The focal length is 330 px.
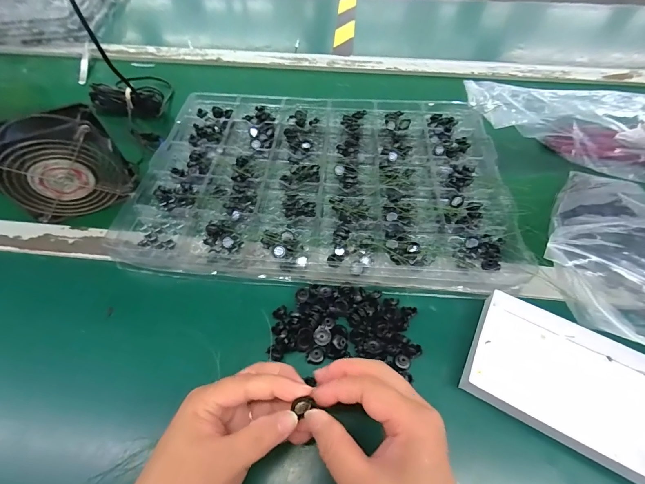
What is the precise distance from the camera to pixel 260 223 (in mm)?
386

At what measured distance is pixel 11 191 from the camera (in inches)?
14.20

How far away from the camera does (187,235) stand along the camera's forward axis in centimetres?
37.0

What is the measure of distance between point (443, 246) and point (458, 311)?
0.072 meters

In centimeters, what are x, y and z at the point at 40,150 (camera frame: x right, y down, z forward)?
(-29.6, -9.6, 34.4)

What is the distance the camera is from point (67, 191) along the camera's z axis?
38.5cm

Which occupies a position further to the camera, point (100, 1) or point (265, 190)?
point (100, 1)

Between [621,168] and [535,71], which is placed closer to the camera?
[621,168]

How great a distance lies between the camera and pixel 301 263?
1.156 feet

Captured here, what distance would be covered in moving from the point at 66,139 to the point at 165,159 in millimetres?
110

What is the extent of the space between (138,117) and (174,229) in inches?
11.67

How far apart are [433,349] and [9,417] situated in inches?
18.09

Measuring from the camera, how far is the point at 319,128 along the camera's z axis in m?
0.489

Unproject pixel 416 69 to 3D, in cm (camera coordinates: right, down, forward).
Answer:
(17.6, -32.4, 61.6)

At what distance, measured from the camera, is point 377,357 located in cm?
30.4

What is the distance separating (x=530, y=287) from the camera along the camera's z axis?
1.215 ft

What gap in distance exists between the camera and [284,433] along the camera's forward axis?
19.9cm

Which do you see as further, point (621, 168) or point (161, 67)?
point (161, 67)

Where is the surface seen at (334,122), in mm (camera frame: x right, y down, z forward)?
(18, -182, 499)

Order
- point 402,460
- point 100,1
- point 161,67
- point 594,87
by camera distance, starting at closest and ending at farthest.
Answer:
1. point 402,460
2. point 594,87
3. point 161,67
4. point 100,1

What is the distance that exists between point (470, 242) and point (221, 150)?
13.72 inches

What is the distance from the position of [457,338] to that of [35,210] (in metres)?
0.503

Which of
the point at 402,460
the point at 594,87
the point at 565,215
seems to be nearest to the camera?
the point at 402,460
